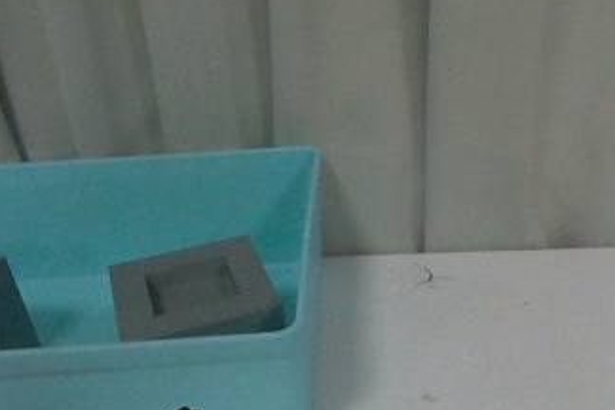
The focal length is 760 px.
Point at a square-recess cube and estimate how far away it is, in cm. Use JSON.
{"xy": [204, 291], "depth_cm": 46.4}
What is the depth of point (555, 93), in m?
0.557
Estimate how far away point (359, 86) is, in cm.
55.1
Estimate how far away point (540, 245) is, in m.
0.636
